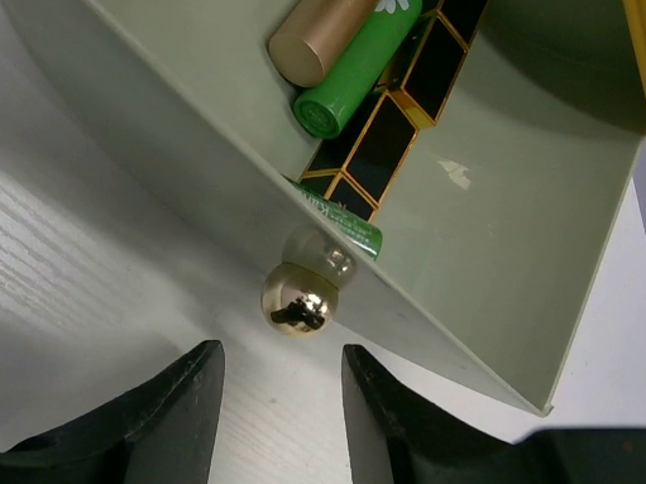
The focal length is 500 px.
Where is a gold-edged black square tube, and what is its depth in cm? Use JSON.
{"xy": [352, 169], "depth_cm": 17.2}
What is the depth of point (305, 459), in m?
0.211
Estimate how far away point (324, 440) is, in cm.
21.9
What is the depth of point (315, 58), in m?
0.160
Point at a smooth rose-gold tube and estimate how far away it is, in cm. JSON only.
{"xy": [326, 18], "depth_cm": 16.0}
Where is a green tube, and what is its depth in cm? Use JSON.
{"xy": [324, 109], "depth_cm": 17.1}
